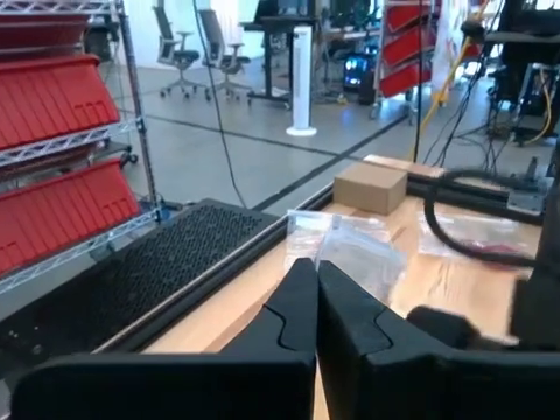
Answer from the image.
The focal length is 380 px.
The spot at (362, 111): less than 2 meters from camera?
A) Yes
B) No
B
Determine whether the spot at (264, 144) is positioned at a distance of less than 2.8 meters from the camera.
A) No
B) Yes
A
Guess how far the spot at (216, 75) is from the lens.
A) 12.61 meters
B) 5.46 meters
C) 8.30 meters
B
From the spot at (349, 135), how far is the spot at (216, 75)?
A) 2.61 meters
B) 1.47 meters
A
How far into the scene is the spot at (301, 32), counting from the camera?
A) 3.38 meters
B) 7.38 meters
A
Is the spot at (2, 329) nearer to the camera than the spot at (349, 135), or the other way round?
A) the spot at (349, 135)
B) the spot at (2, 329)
B
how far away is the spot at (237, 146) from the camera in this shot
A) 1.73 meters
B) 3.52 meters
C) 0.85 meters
B
